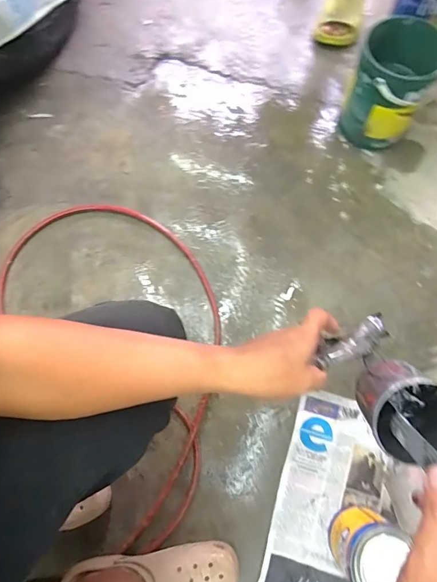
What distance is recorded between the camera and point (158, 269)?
81.7 centimetres

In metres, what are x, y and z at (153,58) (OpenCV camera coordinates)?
(-0.174, -0.622, 1.016)

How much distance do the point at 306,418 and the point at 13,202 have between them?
0.811 m

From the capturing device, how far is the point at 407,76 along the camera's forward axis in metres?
0.719

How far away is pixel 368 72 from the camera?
2.463 ft

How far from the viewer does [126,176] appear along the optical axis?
900mm

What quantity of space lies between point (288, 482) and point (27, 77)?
110.1cm

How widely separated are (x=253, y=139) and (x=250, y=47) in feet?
1.022

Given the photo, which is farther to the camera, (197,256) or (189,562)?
(197,256)

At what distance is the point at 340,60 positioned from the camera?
1027mm

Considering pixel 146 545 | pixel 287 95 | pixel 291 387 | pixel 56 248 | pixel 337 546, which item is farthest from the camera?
pixel 287 95

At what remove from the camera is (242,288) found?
0.787 m

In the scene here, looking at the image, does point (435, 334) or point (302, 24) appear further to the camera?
point (302, 24)

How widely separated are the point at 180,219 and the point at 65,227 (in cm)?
26.6

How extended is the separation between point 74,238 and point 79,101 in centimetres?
38.6

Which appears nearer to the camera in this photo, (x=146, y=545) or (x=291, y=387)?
(x=291, y=387)

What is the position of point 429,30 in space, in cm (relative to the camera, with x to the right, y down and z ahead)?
(43.3, -53.4, 76.4)

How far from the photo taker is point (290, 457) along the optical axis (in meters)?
0.677

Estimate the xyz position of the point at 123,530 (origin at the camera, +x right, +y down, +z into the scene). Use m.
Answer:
(-0.167, 0.421, 0.655)

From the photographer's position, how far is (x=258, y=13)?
3.551 ft

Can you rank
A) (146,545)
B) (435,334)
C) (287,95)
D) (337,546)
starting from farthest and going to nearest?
1. (287,95)
2. (435,334)
3. (146,545)
4. (337,546)

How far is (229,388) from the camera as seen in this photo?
36.5 cm

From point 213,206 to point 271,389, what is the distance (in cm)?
57.1
